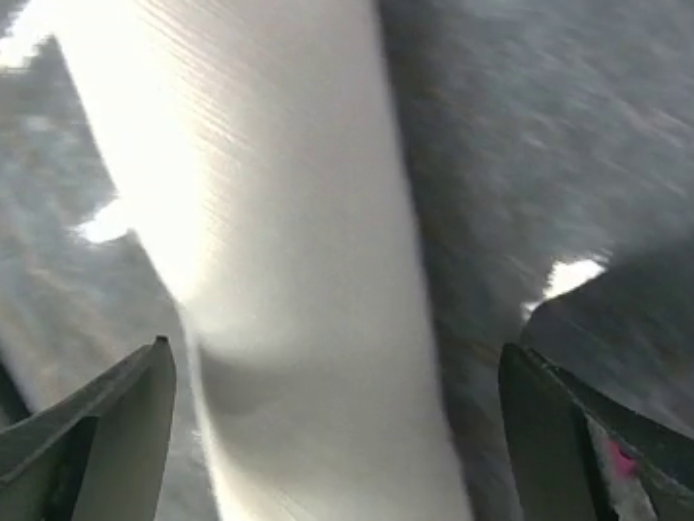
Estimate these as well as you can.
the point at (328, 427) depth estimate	0.140 m
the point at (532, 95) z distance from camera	0.136 m
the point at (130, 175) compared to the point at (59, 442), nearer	The point at (59, 442)
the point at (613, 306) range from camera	0.141 m
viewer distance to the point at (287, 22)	0.124 m
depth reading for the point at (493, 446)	0.167 m
